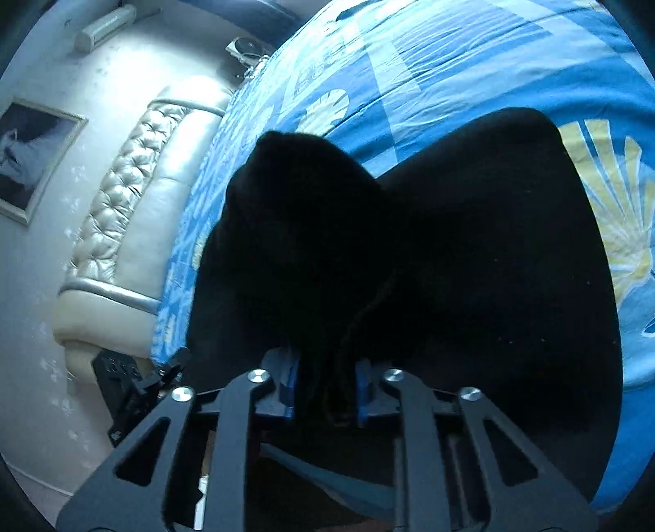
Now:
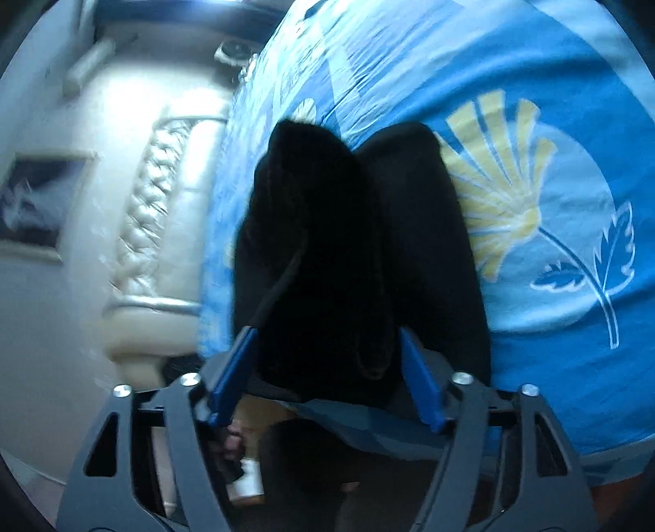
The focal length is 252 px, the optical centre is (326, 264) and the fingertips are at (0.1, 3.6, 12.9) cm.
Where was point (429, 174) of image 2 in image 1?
[565, 174]
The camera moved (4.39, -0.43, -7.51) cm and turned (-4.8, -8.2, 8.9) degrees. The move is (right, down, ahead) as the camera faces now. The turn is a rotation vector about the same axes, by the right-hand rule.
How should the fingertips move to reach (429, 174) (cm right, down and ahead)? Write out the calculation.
Match in image 1: (565, 174)
Lens distortion: too large to triangulate
Depth ≈ 12.5 cm
Right of the camera ≈ 5.7 cm
Down from the camera ≈ -5.0 cm
From the fingertips = (right, down, depth) - fingertips = (5.7, -5.0, 12.5) - (0.1, 3.6, 12.9) = (5.6, -8.6, -0.4) cm
Between the fingers? no
